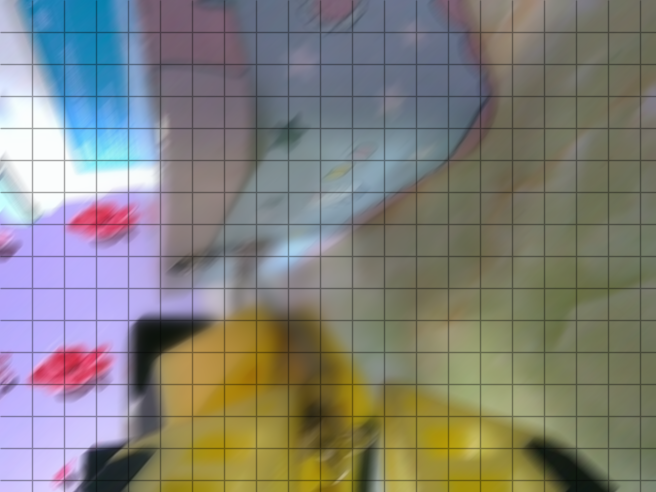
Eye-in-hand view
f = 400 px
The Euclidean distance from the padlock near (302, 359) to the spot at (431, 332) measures 0.050 metres.
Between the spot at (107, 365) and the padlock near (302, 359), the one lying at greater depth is the spot at (107, 365).
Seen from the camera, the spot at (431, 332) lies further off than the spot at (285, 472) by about 0.054 metres.
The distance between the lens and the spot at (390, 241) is 0.142 metres.
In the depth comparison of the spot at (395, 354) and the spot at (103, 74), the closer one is the spot at (395, 354).
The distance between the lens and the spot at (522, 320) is 0.096 metres.
